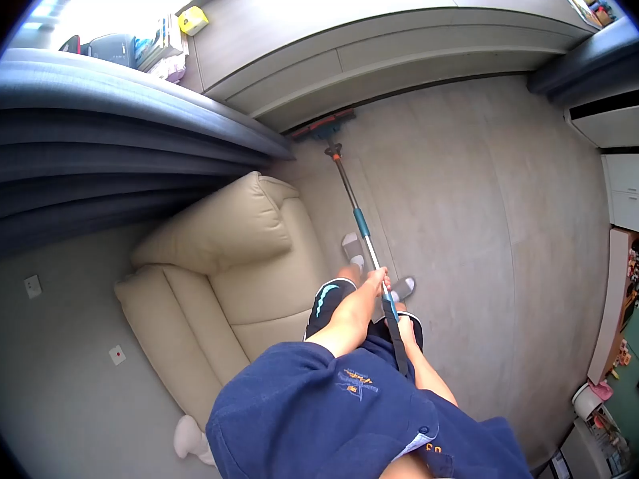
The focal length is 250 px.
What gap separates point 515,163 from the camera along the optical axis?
117.3 centimetres

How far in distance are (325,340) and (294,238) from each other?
0.770 m

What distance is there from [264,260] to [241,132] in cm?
56.9

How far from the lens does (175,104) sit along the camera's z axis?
0.480 metres

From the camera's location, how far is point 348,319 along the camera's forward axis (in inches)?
16.94

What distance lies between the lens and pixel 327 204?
1.389 meters

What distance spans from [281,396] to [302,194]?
133.7 cm

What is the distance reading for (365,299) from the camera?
1.772 ft

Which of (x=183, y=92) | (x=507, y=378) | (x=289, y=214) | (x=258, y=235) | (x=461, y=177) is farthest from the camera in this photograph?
(x=507, y=378)

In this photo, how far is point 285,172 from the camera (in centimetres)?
141.6

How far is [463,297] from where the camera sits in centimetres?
137.1

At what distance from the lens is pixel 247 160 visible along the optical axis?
1.064 metres

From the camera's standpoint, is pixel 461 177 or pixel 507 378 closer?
pixel 461 177

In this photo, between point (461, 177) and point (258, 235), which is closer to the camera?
point (258, 235)

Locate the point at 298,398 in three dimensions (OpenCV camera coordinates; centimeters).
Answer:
(-2.0, 14.2, 18.8)

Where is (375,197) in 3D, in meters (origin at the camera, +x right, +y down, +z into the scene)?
(0.325, -0.246, 1.388)

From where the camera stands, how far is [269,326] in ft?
4.157

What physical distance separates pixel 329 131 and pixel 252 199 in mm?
610

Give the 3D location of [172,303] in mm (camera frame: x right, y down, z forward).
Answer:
(-812, 345, 1146)

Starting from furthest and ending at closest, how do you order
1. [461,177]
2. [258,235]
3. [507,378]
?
[507,378] > [461,177] > [258,235]

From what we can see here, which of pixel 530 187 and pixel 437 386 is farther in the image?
pixel 530 187

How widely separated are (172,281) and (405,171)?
1443 mm

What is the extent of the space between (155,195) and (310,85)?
94.0 cm
